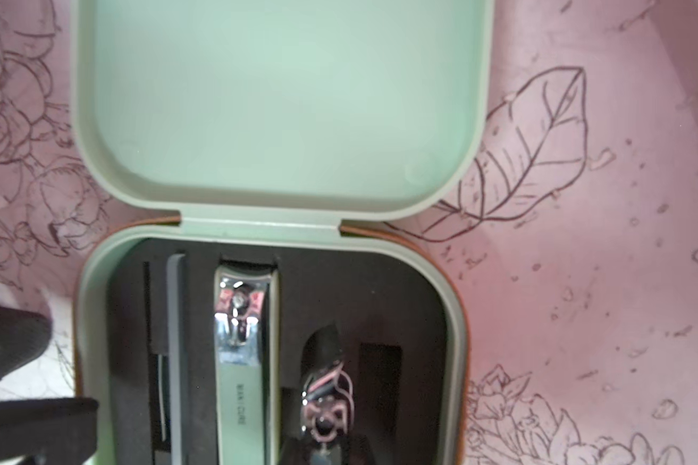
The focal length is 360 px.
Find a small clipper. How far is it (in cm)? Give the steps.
Position in the image: (245, 305)
Opposite edges: (217, 400), (276, 400)
Size in pixels = 276 - 217 = 59 px
Real size ≈ 1.7 cm
Depth = focal length × real size / size in pixels = 360 × 1.7 / 59 = 10.4 cm
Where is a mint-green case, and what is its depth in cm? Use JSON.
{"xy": [281, 72], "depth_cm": 9.8}
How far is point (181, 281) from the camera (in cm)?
10.2
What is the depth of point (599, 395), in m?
0.106
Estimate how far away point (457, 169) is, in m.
0.094
